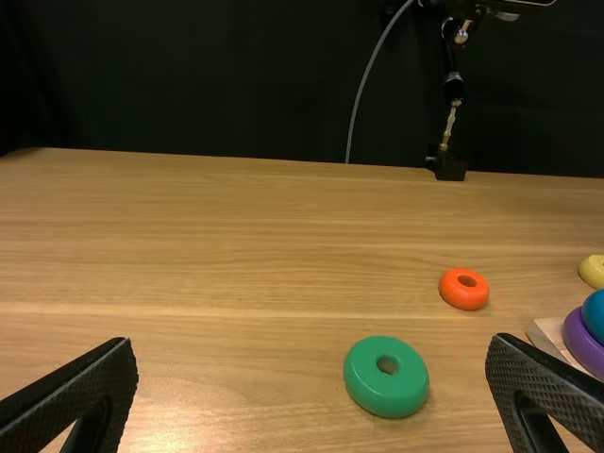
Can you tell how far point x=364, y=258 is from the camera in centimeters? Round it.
39

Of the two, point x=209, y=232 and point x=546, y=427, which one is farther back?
point x=209, y=232

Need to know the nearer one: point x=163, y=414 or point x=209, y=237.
point x=163, y=414

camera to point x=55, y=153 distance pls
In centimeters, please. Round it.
56

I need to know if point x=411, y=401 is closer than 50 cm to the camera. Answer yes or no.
Yes.

